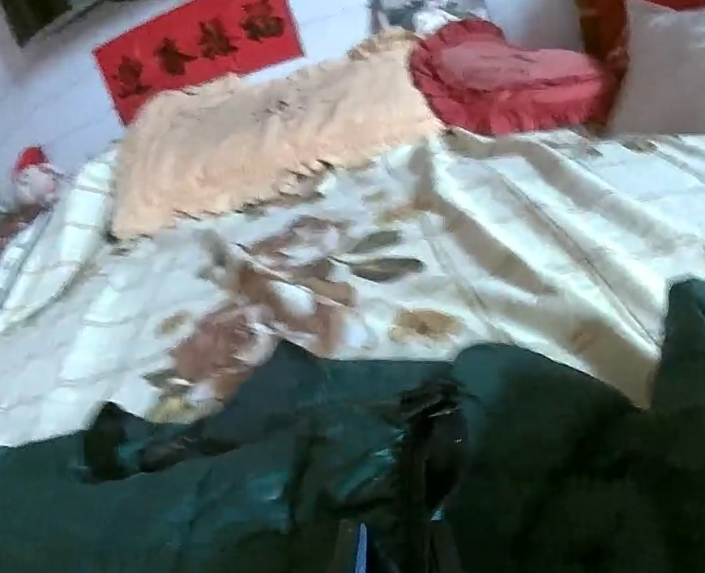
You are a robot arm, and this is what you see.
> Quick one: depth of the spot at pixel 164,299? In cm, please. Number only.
51.7
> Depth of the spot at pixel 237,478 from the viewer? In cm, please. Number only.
19.0
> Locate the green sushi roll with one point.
No green sushi roll in this image.
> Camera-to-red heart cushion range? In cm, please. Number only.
79.4
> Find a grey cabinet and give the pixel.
No grey cabinet in view.
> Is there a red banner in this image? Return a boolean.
True
